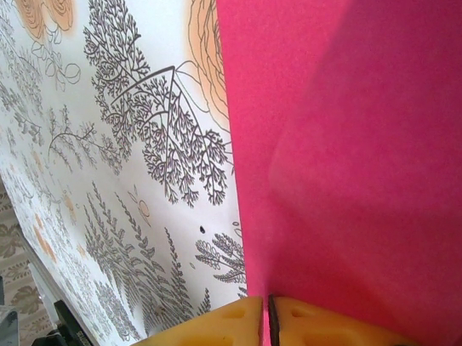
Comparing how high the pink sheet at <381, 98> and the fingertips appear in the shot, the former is higher.
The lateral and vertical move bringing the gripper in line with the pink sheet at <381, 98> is 1.7 centimetres right and 6.2 centimetres up.
